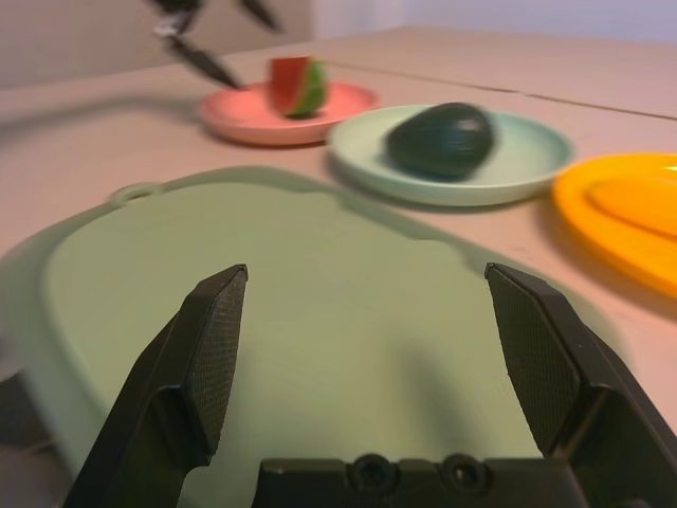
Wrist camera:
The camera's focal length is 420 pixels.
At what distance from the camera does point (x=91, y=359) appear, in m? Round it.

About 0.19 metres

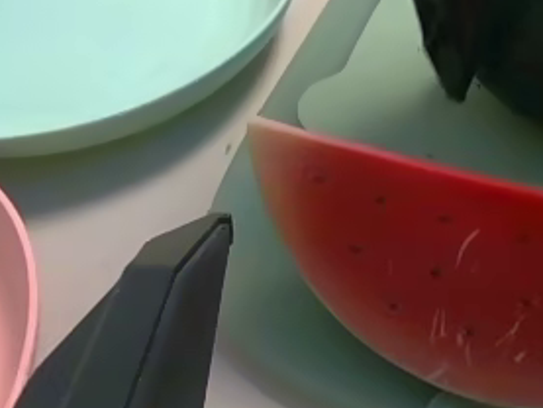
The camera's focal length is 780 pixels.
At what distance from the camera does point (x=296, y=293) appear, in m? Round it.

About 0.24 metres

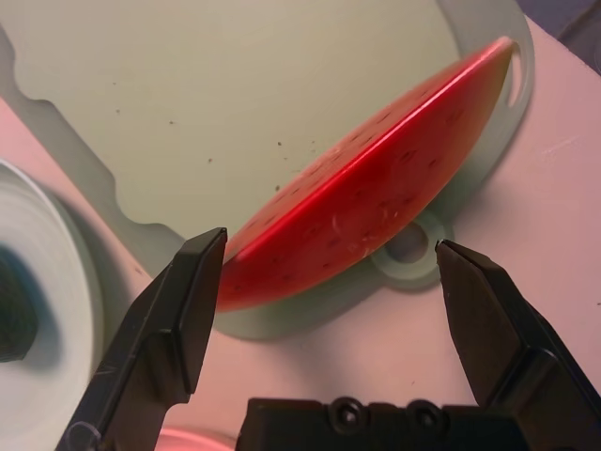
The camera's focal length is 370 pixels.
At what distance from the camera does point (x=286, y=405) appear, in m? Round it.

About 0.06 metres

